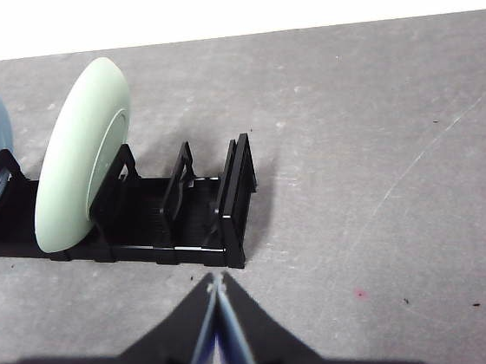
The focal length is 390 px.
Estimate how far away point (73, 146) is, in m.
0.30
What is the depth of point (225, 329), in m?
0.11
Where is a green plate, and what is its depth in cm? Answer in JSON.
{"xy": [80, 152], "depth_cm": 31.0}
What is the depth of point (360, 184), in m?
0.43
